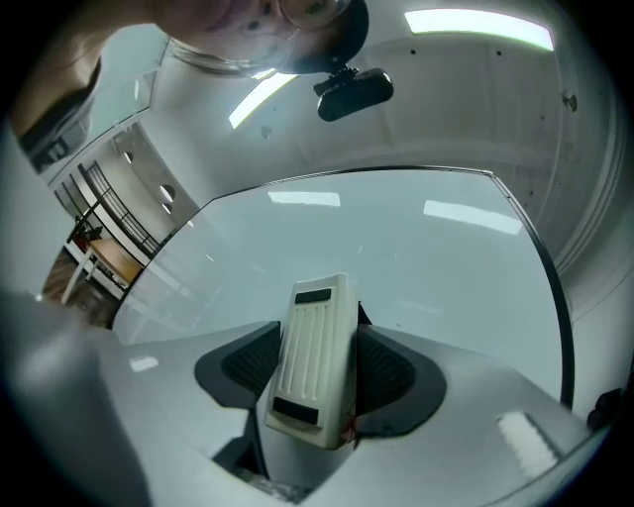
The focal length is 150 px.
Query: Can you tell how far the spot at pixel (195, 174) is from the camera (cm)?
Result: 206.2 cm.
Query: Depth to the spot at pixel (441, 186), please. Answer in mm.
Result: 211 mm.
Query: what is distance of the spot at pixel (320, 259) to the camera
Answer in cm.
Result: 18.7 cm.
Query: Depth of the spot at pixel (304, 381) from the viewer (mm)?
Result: 72 mm.
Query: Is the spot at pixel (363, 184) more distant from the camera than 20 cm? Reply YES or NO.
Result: YES.
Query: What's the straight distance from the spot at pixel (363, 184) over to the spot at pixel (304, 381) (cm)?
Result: 32.6 cm.
